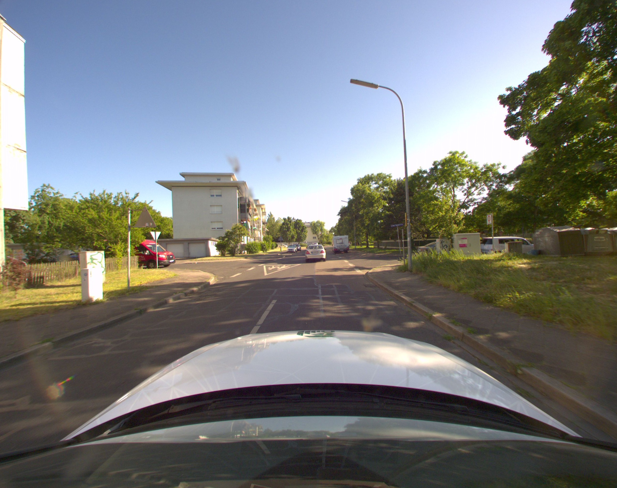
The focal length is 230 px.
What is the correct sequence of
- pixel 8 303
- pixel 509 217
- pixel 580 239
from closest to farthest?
pixel 8 303 < pixel 580 239 < pixel 509 217

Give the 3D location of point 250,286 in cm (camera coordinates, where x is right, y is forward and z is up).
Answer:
(-241, 893, -168)

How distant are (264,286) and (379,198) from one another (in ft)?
87.1

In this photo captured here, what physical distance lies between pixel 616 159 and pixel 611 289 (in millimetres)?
7923

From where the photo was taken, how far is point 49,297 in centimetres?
750

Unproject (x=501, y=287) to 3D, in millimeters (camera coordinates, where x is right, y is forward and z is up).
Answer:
(4825, 5900, -1126)

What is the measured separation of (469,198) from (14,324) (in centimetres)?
3180

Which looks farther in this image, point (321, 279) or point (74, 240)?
point (74, 240)

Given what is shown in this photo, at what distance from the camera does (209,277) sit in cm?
1190

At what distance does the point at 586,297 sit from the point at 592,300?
0.66 m

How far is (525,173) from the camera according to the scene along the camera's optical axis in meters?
12.3

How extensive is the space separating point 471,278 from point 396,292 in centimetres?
236

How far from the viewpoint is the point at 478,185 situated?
27864mm

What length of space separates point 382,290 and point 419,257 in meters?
5.46

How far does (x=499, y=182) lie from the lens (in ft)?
85.5

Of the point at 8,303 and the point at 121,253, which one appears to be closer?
the point at 8,303

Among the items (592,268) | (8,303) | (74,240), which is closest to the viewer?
(8,303)

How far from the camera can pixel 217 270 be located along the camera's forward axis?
16342 millimetres

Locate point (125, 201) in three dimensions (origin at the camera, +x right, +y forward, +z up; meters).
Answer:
(-12.64, 15.61, 2.73)

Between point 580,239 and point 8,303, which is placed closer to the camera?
point 8,303

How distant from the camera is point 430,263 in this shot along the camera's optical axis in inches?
399

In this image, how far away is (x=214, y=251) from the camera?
36429 millimetres

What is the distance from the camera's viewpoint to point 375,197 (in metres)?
30.8
